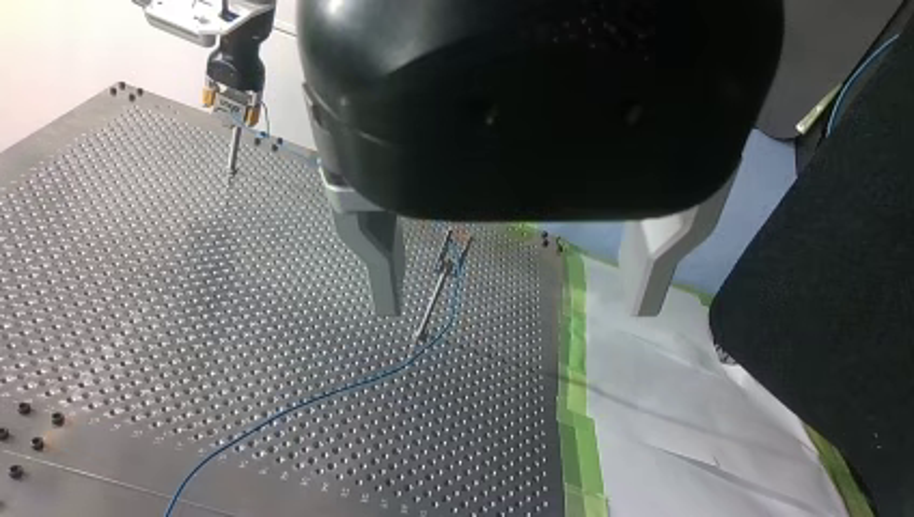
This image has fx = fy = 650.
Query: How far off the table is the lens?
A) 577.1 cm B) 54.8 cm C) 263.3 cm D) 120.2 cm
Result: B
